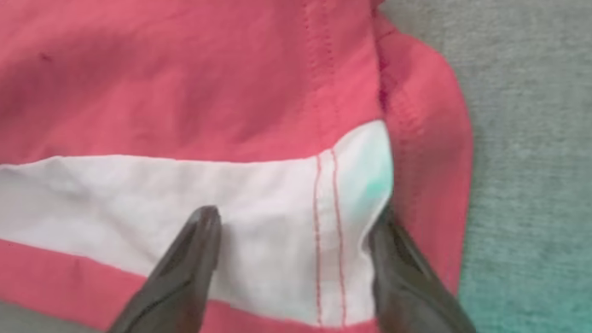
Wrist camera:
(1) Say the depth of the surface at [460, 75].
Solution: About 11.5 centimetres.
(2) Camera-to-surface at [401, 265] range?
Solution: It's about 8.5 centimetres away.
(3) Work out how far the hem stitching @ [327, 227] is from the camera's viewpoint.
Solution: It's roughly 10.2 centimetres from the lens.
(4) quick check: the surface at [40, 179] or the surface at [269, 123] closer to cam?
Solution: Looks like the surface at [269, 123].
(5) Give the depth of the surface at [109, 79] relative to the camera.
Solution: 13.3 centimetres, roughly.
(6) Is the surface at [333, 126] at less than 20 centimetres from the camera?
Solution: yes
